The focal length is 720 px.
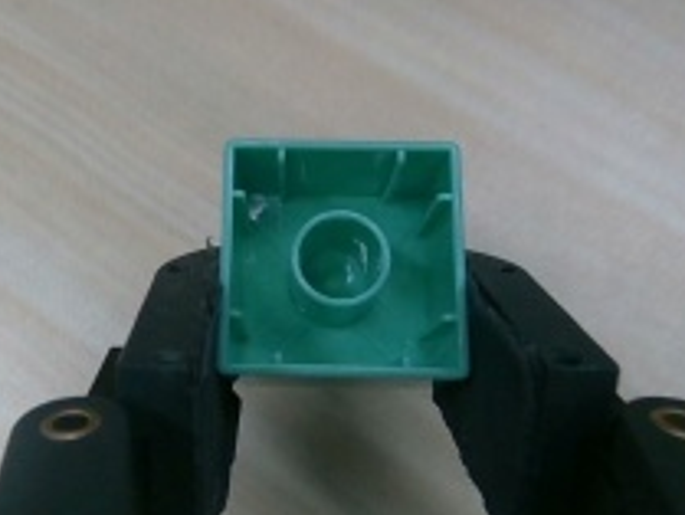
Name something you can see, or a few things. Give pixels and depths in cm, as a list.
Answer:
- green square brick (342, 260): 9.5 cm

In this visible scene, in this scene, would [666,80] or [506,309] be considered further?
[666,80]

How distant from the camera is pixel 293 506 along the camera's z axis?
0.125 m

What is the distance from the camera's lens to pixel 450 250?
9.2 cm

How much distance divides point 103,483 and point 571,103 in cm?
12.5

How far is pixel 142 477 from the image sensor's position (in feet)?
0.230

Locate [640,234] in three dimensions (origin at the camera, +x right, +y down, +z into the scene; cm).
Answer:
(5.7, -0.4, 14.4)

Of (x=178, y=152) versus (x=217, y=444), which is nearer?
(x=217, y=444)

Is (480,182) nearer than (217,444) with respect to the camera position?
No

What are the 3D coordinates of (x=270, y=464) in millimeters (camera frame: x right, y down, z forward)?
(-13, 37, 127)

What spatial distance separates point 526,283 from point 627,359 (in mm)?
57

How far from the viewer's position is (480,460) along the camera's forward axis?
86mm

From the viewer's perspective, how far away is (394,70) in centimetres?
15.1

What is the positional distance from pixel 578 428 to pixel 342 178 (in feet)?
0.138

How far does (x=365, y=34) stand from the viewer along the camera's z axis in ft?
0.504

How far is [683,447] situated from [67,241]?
0.112 m

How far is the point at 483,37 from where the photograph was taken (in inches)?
6.09

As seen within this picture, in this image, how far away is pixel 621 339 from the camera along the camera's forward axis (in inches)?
5.41
